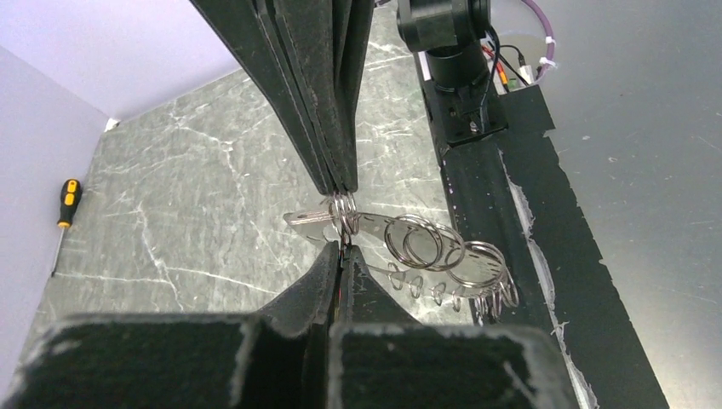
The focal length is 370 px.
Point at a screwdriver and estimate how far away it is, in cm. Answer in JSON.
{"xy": [71, 193], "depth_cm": 70.1}
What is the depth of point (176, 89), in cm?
79.4
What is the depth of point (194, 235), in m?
0.541
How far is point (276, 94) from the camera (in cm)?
10.7
